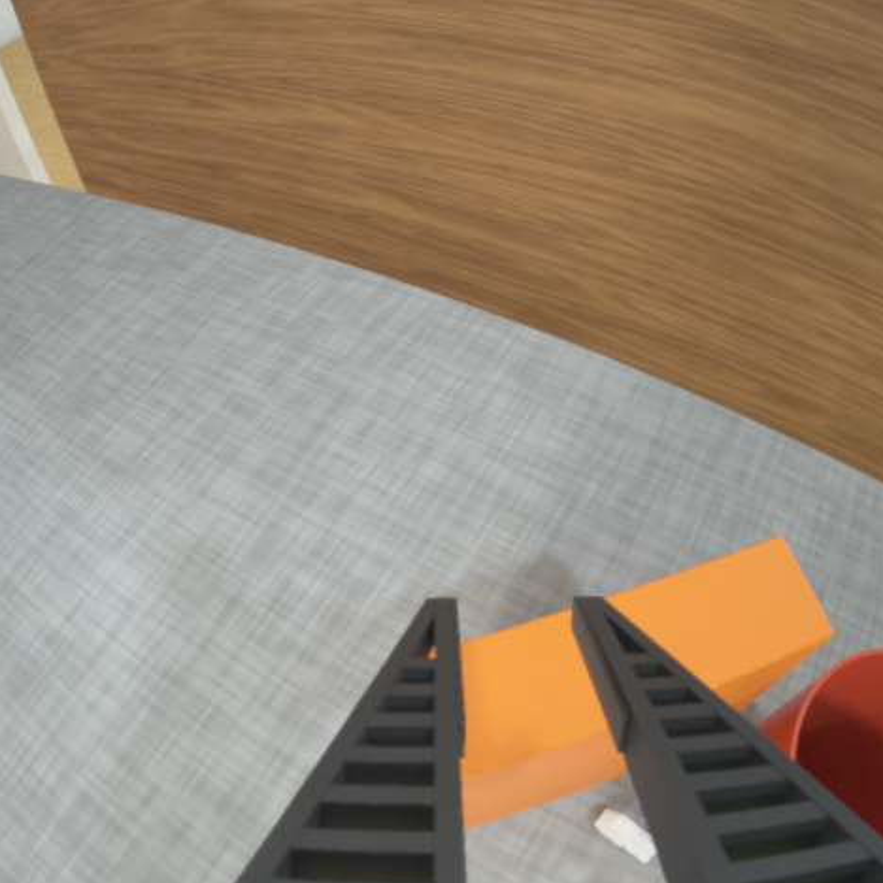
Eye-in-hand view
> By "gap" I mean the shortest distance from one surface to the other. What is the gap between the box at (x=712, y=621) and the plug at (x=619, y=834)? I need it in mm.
13
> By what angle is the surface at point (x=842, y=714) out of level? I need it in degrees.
88
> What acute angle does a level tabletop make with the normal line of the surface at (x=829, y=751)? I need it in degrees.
3
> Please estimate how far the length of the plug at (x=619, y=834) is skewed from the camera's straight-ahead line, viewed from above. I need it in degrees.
46
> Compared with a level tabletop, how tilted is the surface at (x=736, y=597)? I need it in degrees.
0
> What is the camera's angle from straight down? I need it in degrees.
37
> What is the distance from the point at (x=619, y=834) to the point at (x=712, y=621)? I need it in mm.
162
